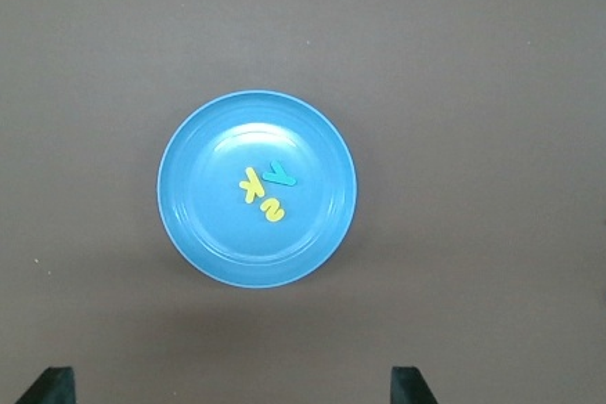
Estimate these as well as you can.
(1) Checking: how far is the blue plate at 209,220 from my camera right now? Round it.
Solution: 55 centimetres
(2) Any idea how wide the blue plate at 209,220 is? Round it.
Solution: 20 centimetres
